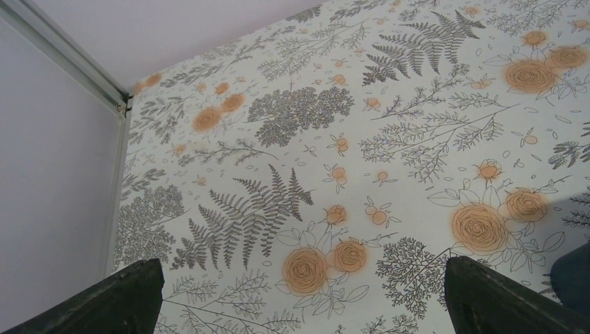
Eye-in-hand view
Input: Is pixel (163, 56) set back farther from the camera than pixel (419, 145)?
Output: Yes
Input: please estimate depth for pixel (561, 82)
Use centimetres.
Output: 28.3 cm
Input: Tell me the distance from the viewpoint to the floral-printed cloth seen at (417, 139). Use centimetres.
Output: 29.5 cm
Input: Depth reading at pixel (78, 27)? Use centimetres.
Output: 42.6 cm
